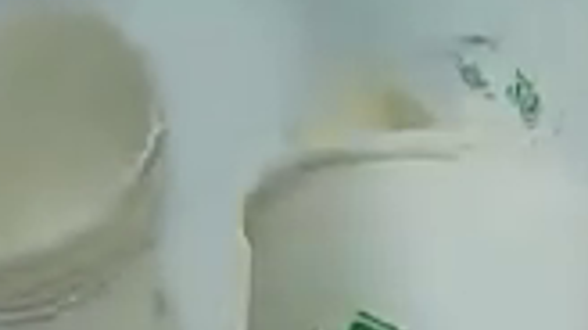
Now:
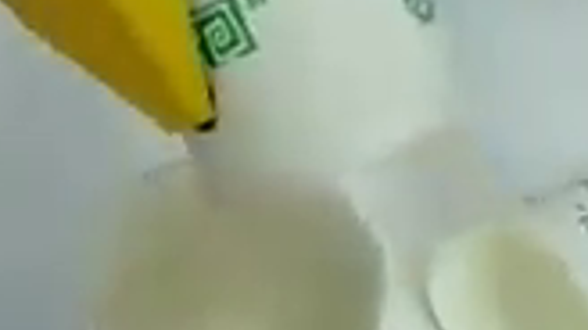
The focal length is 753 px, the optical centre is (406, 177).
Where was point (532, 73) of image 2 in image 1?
out of view
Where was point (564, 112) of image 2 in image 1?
out of view
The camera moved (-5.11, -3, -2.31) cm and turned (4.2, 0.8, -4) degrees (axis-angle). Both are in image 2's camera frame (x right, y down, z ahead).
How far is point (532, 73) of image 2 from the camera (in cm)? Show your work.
In image 1: out of view, so can't triangulate
Depth by eye ≈ 42.3 cm
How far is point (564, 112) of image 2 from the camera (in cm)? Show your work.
In image 1: out of view, so can't triangulate
Depth by eye ≈ 40.7 cm
